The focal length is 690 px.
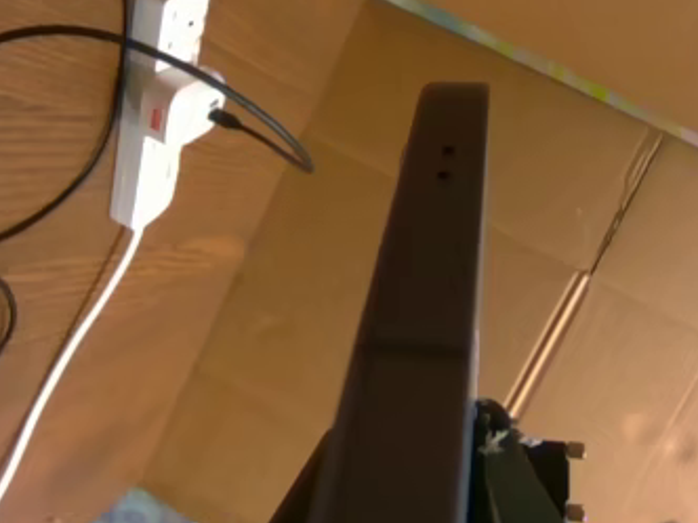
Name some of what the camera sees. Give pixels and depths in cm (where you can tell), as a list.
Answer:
- phone (421, 303): 8.6 cm
- socket (156, 106): 47.7 cm
- thick white cord (36, 412)

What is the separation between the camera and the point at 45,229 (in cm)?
50.0

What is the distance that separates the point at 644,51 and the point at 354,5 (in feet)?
1.34

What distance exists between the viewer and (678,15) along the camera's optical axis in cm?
50.6

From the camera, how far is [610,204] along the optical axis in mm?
884

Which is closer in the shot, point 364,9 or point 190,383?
point 364,9

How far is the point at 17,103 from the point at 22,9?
5.9cm

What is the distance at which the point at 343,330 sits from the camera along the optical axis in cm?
97.5

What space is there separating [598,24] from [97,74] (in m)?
0.44

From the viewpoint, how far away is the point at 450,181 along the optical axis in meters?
0.11

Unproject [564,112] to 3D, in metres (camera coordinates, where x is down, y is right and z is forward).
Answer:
(-0.199, 0.287, 0.886)

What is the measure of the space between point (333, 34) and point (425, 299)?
33.23 inches

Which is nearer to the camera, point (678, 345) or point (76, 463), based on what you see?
point (76, 463)

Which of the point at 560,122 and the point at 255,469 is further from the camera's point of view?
the point at 255,469

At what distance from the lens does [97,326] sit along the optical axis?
2.163 ft

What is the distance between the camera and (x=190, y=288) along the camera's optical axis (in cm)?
84.7

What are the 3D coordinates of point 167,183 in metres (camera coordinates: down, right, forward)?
(-0.067, -0.153, 0.583)

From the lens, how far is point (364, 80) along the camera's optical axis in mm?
934
